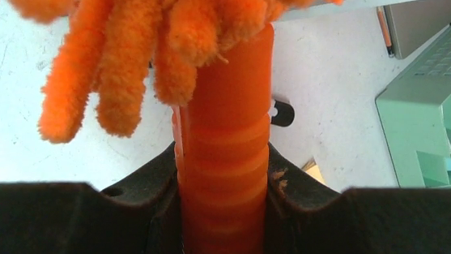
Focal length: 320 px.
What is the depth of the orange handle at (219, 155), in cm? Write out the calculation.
True span: about 2.4 cm
Edge pixels: (175, 154), (268, 157)
Span in the image = sqrt((268 - 175)^2 + (157 - 154)^2) = 93 px
Depth = focal length * true span / span in the image = 320 * 2.4 / 93 = 8.3 cm
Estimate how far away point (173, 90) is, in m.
0.062
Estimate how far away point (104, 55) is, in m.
0.061
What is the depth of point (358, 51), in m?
0.445
